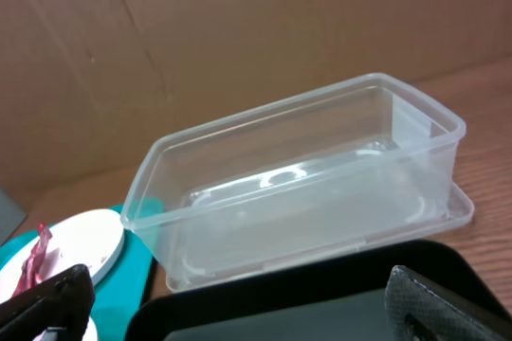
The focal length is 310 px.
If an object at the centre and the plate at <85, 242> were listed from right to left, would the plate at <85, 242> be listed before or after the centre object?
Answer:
after
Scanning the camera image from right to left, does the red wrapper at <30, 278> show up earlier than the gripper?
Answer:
no
